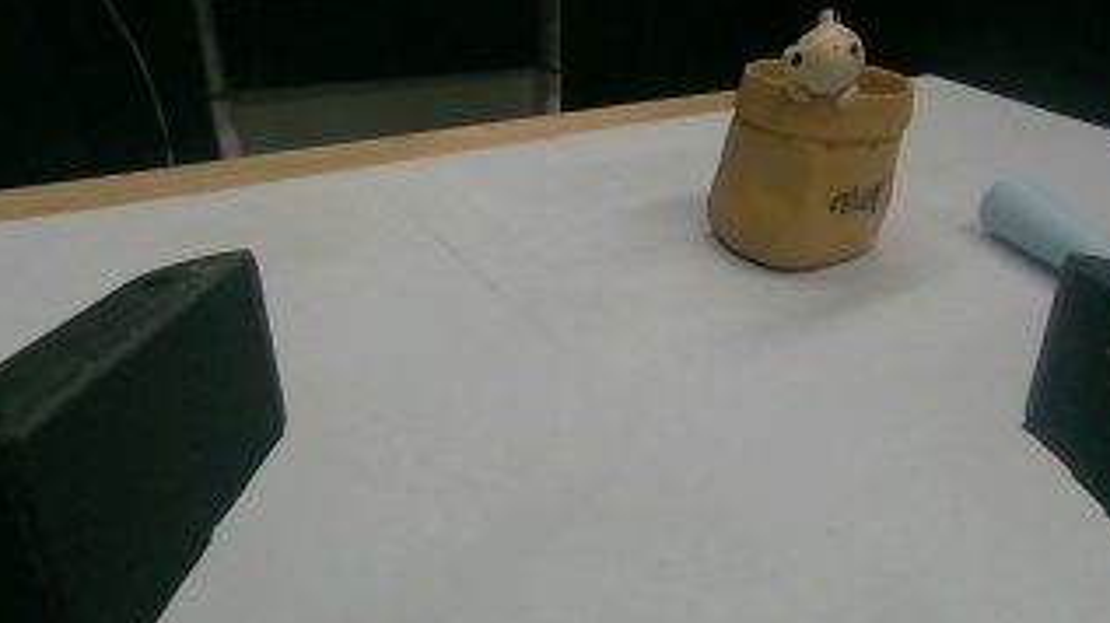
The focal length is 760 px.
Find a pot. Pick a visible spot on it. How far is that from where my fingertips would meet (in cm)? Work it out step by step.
Where the fingertips would meet: pixel (651, 294), depth: about 10.8 cm
Pot: pixel (810, 169), depth: about 31.4 cm
Forward = object depth - fingertip depth = 31.4 - 10.8 = 20.6 cm
Right of the fingertips: about 7.5 cm
Down from the fingertips: about -6.0 cm
Total distance = sqrt(forward^2 + right^2 + down^2) = sqrt(20.6^2 + 7.5^2 + (-6.0)^2) = 22.7 cm
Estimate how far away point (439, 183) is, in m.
0.399
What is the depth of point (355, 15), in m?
1.619
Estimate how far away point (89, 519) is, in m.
0.058
